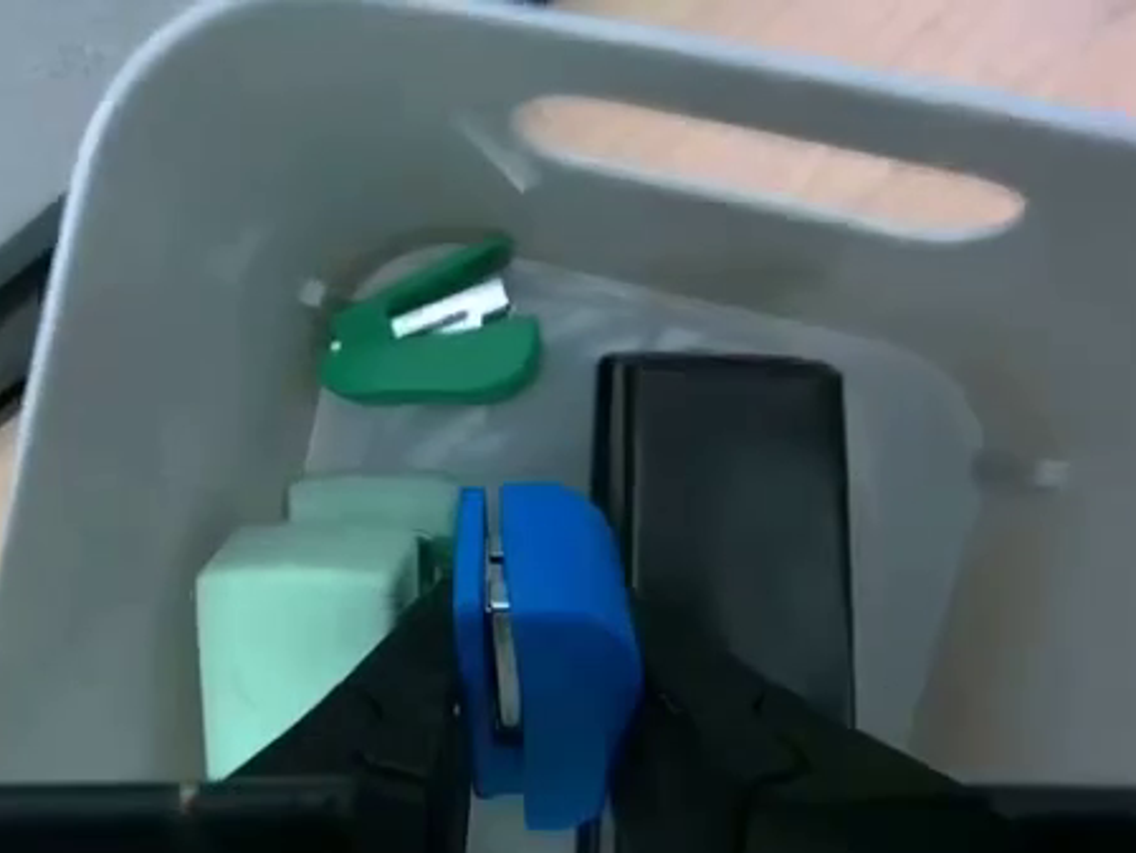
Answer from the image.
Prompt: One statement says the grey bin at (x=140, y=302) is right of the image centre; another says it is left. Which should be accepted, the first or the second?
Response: the second

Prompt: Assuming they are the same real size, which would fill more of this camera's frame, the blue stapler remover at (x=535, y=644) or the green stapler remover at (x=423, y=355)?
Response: the blue stapler remover

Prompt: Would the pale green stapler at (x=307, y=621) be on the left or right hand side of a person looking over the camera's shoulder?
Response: left

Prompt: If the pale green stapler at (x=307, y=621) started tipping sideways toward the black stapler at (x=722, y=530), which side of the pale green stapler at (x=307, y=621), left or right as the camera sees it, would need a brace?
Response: right

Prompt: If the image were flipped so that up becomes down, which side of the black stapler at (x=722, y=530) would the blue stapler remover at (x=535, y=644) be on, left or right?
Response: left

